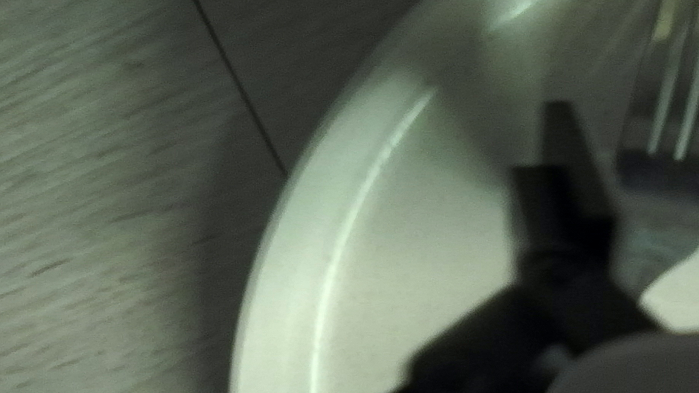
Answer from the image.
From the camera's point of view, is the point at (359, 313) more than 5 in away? yes
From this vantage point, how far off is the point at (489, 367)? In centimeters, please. 10.6
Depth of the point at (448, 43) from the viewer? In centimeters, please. 14.6
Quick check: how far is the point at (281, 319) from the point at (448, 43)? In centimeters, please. 6.5
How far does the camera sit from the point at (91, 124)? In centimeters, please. 17.9
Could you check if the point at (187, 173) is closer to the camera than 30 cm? yes
